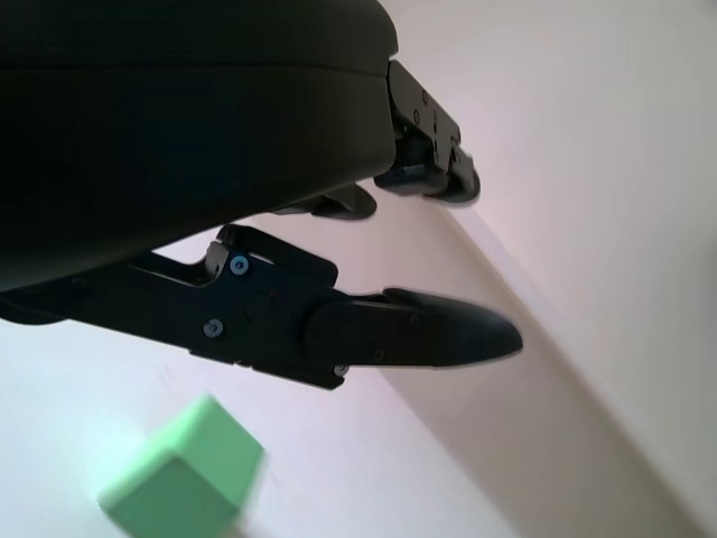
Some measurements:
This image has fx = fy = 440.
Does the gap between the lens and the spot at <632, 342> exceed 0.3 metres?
Yes
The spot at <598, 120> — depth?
Approx. 0.463 metres
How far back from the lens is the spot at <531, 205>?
Approx. 0.461 metres
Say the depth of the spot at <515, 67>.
Approx. 0.468 metres
